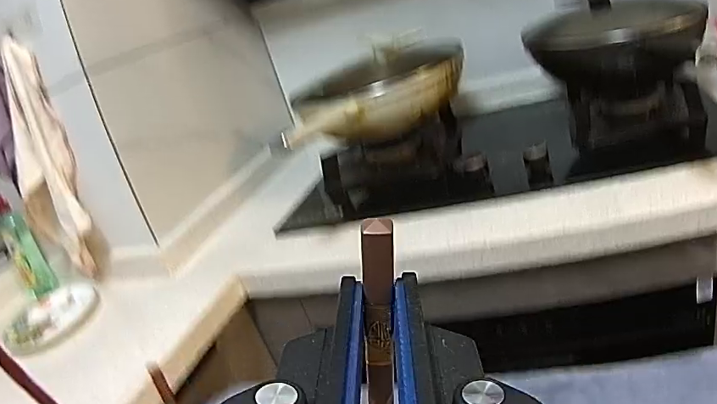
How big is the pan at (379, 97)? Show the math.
Real size ≈ 28.0 cm
Opposite edges: (293, 109), (458, 84)
Size in the image = sqrt((458 - 293)^2 + (109 - 84)^2) = 167 px
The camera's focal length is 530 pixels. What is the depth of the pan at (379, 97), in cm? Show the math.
Depth = focal length * real size / size in the image = 530 * 28.0 / 167 = 88.9 cm
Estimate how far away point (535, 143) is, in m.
0.863
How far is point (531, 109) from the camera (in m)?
1.035
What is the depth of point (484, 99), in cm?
114.5
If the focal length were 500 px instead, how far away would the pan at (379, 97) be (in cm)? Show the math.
Depth = focal length * real size / size in the image = 500 * 28.0 / 167 = 83.8 cm
